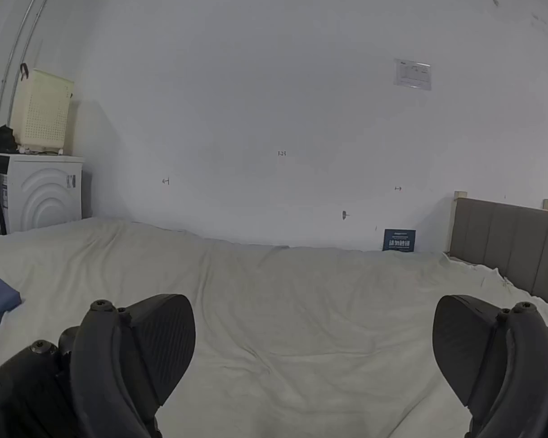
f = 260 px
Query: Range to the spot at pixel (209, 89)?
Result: around 122.8 centimetres
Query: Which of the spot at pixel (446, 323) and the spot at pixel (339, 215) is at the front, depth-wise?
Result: the spot at pixel (446, 323)
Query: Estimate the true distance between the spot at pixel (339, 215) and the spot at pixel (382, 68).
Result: around 80.9 centimetres
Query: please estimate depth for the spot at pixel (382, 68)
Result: around 108.3 centimetres
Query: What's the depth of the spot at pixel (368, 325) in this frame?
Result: around 55.9 centimetres
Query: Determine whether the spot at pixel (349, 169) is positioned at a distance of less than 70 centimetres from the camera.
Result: no
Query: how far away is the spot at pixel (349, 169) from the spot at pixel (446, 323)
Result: around 118.6 centimetres
